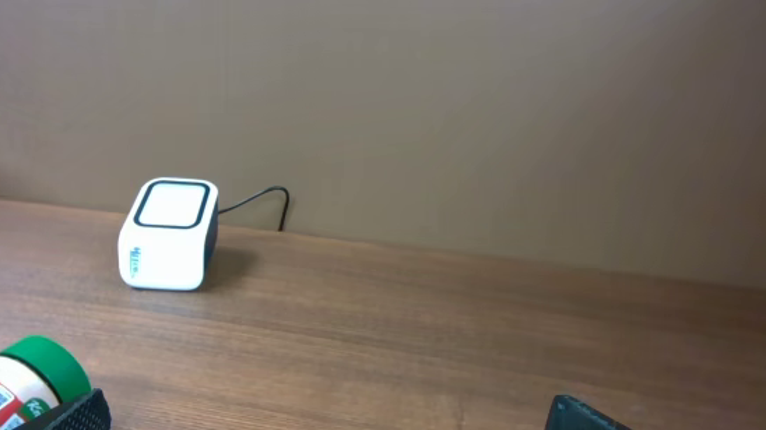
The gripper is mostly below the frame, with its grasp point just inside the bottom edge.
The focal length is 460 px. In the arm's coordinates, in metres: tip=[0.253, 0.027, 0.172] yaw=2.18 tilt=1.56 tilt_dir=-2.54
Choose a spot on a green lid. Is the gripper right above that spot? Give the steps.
Green lid: pixel (38, 351)
Spot straight below the gripper: below the picture
Gap right in the picture ≈ -0.175 m
Gap up in the picture ≈ 0.160 m
Picture right, in the arm's axes = (cos(yaw), sin(yaw)) = (cos(2.18), sin(2.18)) = (-0.572, 0.820)
Picture up, in the arm's axes = (-sin(yaw), cos(yaw)) = (-0.820, -0.572)
Move = gap right · picture right + gap up · picture up = -0.175 · (-0.572, 0.820) + 0.160 · (-0.820, -0.572) = (-0.031, -0.235) m
Target = tip + move = (0.253, 0.027) + (-0.031, -0.235) = (0.222, -0.208) m
Length of the move = √((-0.031)² + (-0.235)²) = 0.237 m
Lined up (within 0.02 m)? 0.237 ≥ 0.02, so no
